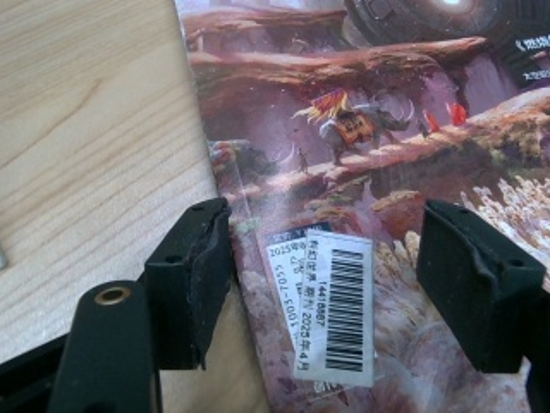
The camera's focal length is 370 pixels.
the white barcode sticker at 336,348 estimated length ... 3.4 cm
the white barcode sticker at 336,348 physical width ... 1.7 cm
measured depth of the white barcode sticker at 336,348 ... 8.6 cm
